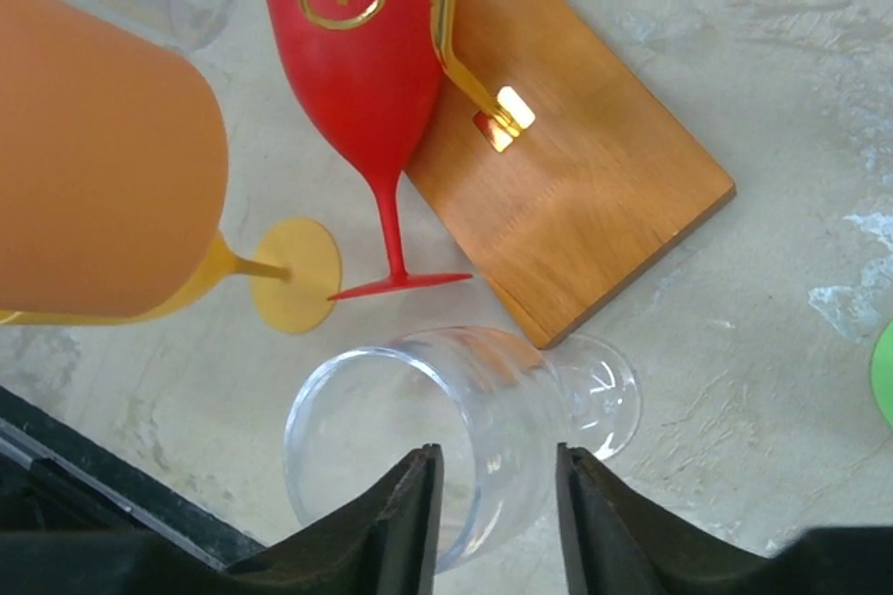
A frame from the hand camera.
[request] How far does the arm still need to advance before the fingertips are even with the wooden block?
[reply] 16.1cm
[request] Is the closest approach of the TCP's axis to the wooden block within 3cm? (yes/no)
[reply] no
